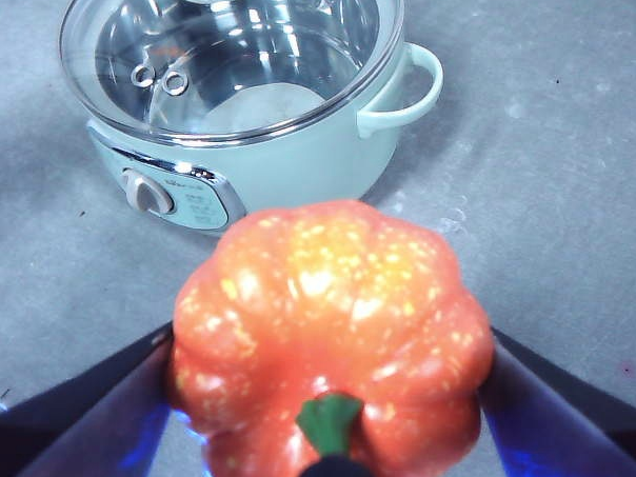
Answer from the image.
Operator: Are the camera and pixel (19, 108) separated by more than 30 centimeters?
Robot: yes
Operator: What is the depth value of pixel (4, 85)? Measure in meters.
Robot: about 0.527 meters
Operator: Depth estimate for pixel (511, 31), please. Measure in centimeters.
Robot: about 50.3 centimeters
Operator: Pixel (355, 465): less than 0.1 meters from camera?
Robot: yes
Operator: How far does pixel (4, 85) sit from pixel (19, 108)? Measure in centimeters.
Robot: about 4.7 centimeters
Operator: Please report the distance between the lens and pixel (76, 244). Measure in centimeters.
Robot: about 42.0 centimeters
